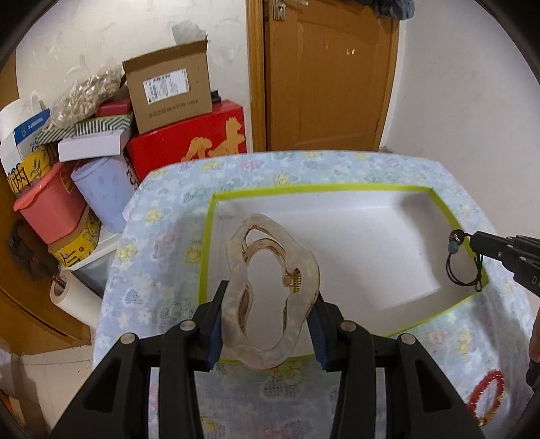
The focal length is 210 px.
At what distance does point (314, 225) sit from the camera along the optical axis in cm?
20.9

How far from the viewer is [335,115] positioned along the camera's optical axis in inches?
35.60

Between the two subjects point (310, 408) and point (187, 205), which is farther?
point (187, 205)

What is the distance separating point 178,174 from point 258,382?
0.941ft

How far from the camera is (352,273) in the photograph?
0.173 metres

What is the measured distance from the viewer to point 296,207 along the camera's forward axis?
21.5 cm

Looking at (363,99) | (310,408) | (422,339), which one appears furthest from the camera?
(363,99)

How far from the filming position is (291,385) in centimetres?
11.5

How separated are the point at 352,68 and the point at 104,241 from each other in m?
1.293

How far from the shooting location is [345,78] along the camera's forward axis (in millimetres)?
752

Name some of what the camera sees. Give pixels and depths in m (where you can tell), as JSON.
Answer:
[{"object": "white tray", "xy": [354, 243], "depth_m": 0.194}, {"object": "floral cloth", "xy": [243, 398], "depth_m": 0.109}, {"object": "black cord bracelet", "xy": [464, 266]}, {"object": "red bead bracelet", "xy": [486, 398]}]

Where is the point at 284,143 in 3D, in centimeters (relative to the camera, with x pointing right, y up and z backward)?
(7.8, 41.5, -90.7)

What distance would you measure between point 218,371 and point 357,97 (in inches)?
48.21

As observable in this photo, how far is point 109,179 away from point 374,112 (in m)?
1.349

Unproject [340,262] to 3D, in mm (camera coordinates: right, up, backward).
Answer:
(67, -28, -180)

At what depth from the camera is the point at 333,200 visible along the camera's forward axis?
0.214m

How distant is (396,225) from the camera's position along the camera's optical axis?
0.209m

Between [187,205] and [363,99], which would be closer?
[187,205]
